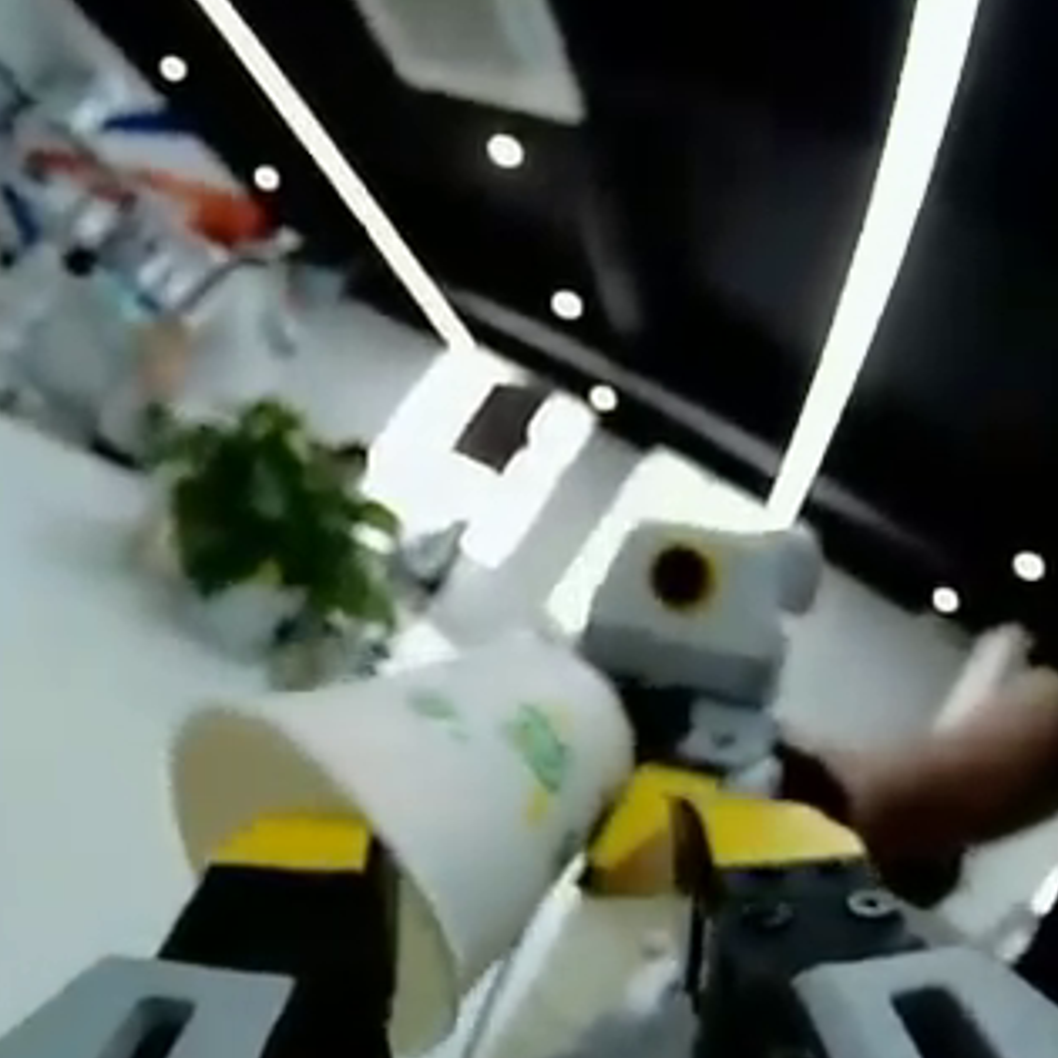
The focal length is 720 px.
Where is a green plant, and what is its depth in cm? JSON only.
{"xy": [270, 508], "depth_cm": 79.6}
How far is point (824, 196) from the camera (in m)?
2.551
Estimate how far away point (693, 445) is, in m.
5.604
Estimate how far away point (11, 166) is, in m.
3.593
